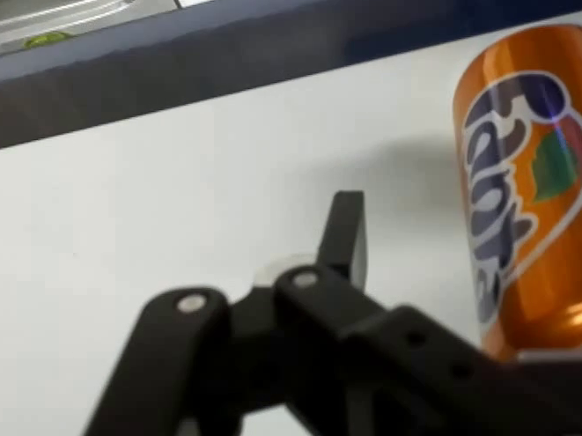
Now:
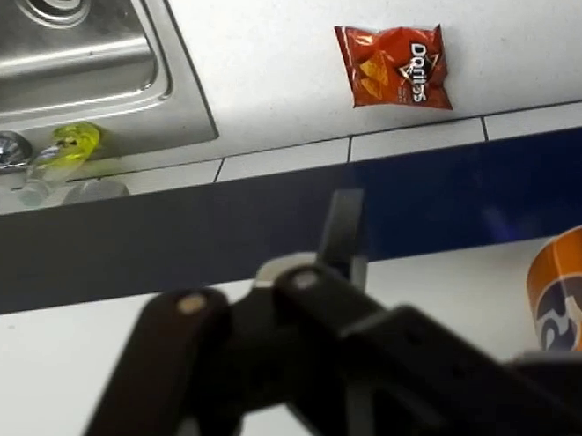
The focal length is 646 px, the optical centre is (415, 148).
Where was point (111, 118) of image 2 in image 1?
[81, 25]
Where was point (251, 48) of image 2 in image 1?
out of view
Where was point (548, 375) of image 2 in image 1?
on the gripper
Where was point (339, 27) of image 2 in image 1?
out of view
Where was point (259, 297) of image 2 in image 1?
on the gripper
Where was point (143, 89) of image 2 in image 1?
out of view
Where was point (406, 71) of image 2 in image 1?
out of view
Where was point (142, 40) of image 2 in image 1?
out of view
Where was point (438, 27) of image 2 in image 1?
out of view
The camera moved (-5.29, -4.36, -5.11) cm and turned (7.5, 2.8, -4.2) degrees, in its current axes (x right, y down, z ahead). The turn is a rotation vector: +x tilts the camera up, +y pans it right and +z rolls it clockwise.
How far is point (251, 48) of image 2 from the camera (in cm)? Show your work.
Same point in image 1: out of view, so can't triangulate
Depth ≈ 89.2 cm
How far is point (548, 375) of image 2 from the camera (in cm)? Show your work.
Same point in image 1: it moves with the camera, so can't triangulate
Depth ≈ 9.4 cm
